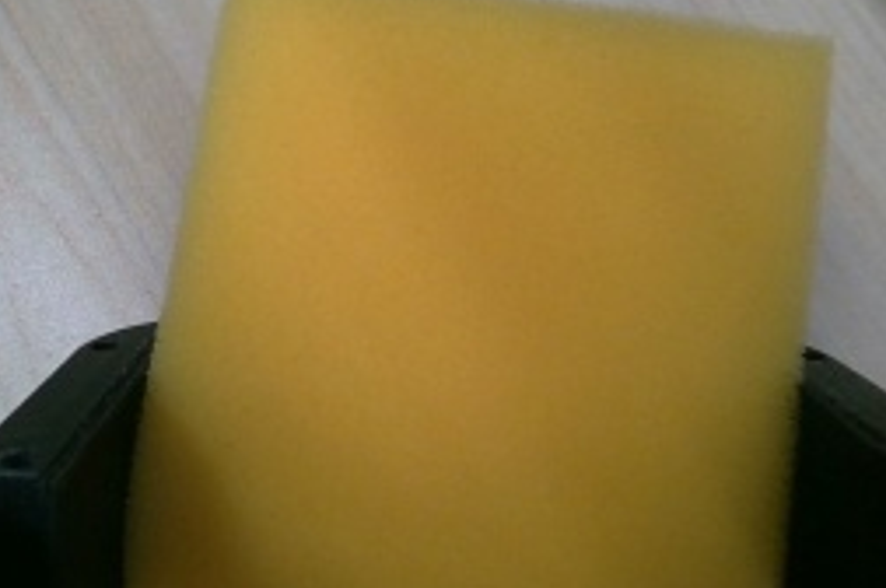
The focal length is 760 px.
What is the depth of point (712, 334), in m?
0.073
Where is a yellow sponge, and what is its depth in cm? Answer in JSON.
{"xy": [485, 365], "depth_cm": 7.3}
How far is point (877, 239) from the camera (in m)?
0.124
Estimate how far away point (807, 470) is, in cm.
7.4
